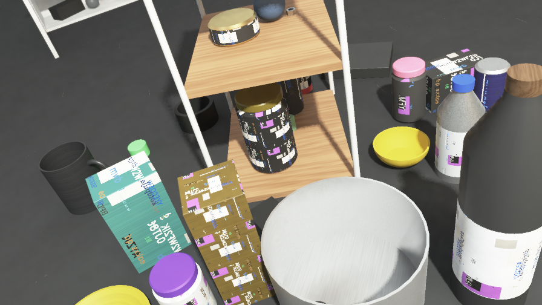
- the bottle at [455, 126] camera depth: 62.7 centimetres
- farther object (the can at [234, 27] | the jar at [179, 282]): the can
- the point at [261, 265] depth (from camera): 55.6 centimetres
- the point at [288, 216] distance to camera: 59.7 centimetres
